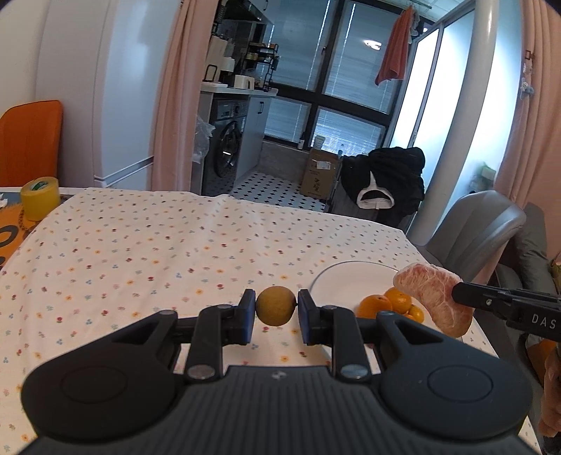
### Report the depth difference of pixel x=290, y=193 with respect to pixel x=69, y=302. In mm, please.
The offset in depth of pixel x=290, y=193 relative to pixel x=69, y=302 is 2264 millimetres.

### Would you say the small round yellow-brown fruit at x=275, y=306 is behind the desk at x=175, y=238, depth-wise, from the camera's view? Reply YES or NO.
NO

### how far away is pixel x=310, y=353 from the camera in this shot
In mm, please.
Seen from the camera, pixel x=310, y=353 lies at a depth of 241 millimetres.

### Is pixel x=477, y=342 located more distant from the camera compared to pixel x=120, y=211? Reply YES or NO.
NO

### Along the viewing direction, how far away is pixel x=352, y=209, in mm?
From where the picture was taken, pixel x=352, y=209 is about 1214 millimetres away.

